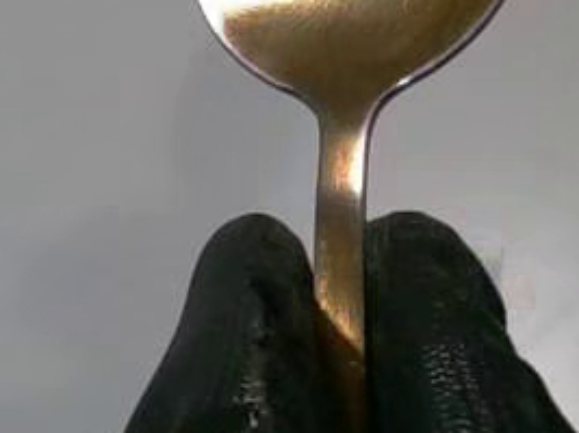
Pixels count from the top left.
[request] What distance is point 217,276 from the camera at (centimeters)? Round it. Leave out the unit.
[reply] 9
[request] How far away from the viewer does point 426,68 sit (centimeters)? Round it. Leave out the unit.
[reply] 11
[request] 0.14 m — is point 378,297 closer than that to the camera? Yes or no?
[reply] yes
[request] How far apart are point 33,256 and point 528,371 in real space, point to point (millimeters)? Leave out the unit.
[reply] 185
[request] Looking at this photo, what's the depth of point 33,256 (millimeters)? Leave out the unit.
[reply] 236
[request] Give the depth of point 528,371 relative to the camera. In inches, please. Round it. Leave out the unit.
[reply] 3
